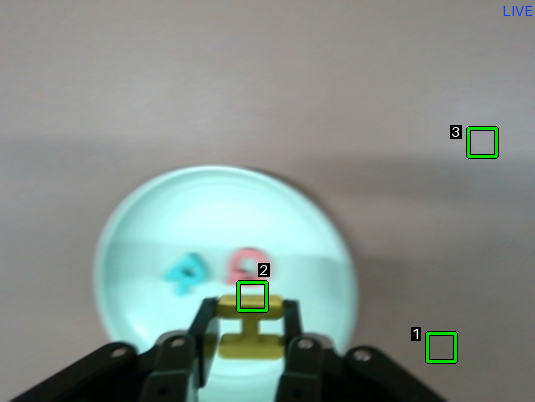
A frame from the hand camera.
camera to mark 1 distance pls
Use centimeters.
26.0 centimeters.
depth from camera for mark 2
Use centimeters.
It's 15.4 centimeters away.
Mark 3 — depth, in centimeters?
Roughly 23.0 centimeters.
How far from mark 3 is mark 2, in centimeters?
Roughly 19.8 centimeters in a straight line.
